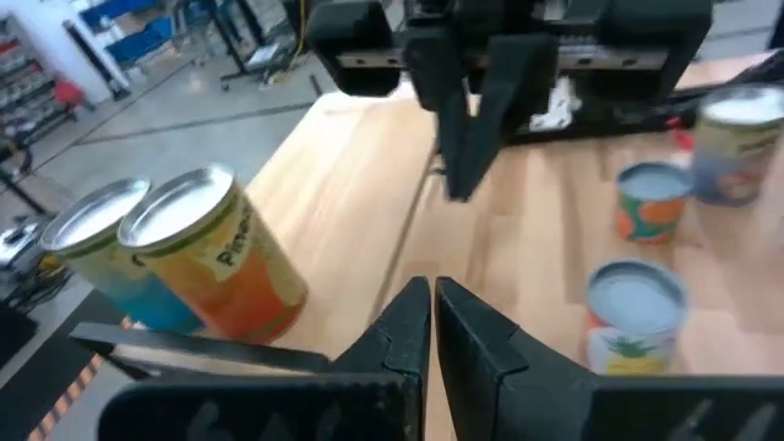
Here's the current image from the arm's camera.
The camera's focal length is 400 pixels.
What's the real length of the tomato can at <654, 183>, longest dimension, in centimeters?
8.2 cm or so.
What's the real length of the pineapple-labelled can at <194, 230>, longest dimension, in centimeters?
11.6 cm or so.
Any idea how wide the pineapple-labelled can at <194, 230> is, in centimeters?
Best guess: 6.2 cm.
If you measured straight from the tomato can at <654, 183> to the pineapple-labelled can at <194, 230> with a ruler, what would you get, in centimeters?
Around 40.4 cm, point to point.
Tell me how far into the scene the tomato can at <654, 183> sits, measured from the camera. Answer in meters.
I'd estimate 0.386 m.
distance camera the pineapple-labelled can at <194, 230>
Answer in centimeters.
Depth: 19.9 cm.
